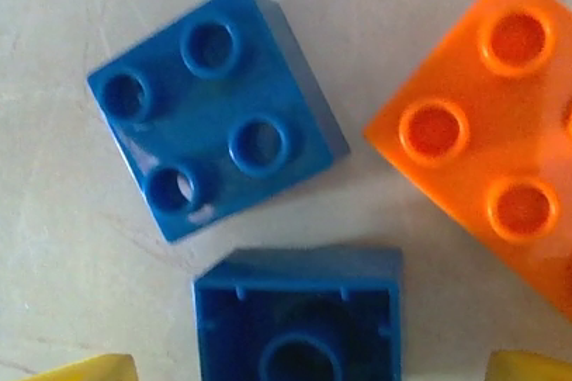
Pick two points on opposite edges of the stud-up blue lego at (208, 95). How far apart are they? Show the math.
Actual span: about 3.1 cm
Endpoints: (172, 23), (261, 201)
Span in pixels = sqrt((261 - 172)^2 + (201 - 23)^2) = 199 px
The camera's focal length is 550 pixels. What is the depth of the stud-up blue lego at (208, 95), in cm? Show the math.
Depth = focal length * actual span / span in pixels = 550 * 3.1 / 199 = 8.6 cm
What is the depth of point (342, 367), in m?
0.09
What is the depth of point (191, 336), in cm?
11.4
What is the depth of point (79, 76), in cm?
11.2
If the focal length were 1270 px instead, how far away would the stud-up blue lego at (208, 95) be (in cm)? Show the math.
Depth = focal length * actual span / span in pixels = 1270 * 3.1 / 199 = 19.8 cm
